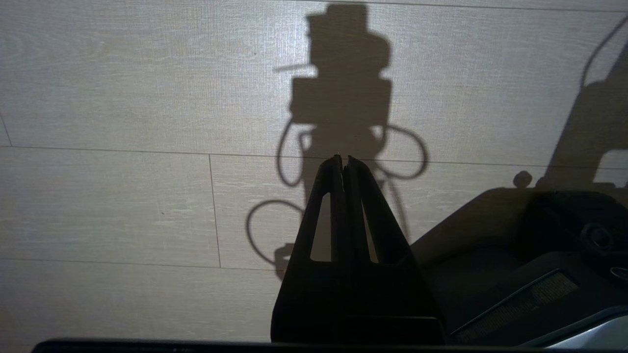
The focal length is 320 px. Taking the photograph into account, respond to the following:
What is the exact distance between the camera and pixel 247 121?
431 millimetres

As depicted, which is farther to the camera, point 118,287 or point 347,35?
point 118,287

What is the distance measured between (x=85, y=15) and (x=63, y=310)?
50.6 centimetres

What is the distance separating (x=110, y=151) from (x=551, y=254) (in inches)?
21.77

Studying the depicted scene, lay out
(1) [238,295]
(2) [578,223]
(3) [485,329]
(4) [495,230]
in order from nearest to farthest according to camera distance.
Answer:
1. (3) [485,329]
2. (2) [578,223]
3. (4) [495,230]
4. (1) [238,295]

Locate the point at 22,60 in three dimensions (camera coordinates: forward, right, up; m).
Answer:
(0.409, -0.379, 0.156)

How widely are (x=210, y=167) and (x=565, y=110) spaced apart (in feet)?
1.605

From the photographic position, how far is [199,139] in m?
0.441

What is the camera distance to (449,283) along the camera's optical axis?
0.436 meters

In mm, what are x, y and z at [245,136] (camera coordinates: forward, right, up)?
(438, -95, 61)

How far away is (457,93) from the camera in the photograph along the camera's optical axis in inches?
16.24

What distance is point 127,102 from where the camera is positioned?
1.395ft

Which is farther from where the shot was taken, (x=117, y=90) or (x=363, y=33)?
(x=117, y=90)

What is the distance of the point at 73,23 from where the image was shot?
0.391 m

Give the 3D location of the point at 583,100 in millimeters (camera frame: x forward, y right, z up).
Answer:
(412, 352, 105)

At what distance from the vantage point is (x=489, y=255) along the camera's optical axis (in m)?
0.471

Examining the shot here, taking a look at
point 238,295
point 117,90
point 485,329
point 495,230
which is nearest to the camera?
point 485,329

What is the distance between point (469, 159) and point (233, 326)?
1.587 ft

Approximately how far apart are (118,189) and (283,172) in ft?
0.823

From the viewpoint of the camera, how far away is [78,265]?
0.531 m

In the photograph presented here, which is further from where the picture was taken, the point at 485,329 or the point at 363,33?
the point at 363,33

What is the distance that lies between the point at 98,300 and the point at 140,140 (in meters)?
0.324

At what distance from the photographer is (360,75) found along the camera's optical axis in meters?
0.407
